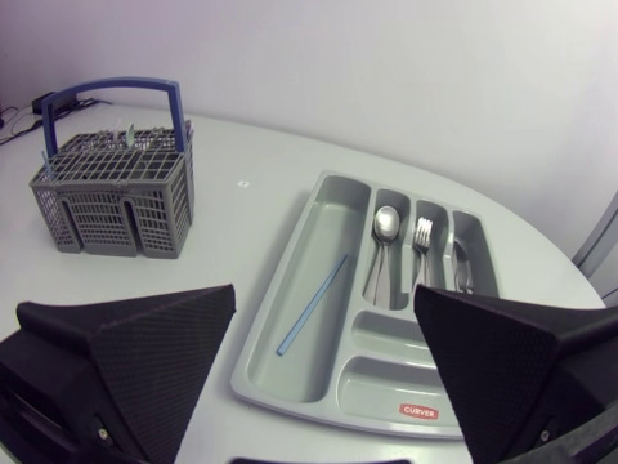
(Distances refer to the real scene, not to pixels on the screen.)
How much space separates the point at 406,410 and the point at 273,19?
0.75 meters

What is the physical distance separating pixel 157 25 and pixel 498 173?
102.1 centimetres

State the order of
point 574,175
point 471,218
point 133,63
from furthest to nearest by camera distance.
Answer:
1. point 133,63
2. point 574,175
3. point 471,218

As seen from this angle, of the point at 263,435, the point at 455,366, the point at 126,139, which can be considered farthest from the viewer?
the point at 126,139

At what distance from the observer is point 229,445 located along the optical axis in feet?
0.67

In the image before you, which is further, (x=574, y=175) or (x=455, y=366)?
(x=574, y=175)

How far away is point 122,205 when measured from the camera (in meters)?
0.28

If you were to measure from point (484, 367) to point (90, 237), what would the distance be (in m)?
0.41

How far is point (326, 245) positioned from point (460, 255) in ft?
0.72

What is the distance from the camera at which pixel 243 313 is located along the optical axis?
1.038 ft

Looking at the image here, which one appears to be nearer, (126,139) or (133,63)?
(126,139)

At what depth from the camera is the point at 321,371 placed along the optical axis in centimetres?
27.2

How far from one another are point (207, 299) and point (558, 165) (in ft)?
2.80

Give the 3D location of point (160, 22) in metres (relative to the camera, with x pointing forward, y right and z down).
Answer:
(0.585, -0.431, -0.573)

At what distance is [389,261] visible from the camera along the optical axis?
40.5 cm

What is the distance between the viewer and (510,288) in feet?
1.30

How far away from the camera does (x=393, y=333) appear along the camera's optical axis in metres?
0.29

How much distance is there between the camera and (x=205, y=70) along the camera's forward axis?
66.0 centimetres

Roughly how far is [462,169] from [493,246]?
0.26 m

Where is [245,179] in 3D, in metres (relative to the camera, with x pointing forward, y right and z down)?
(0.522, -0.117, -0.094)

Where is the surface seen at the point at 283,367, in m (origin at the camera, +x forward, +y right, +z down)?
(0.272, -0.027, 0.137)

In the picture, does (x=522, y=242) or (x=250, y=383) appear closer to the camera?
(x=250, y=383)

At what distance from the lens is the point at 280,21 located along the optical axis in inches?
21.41
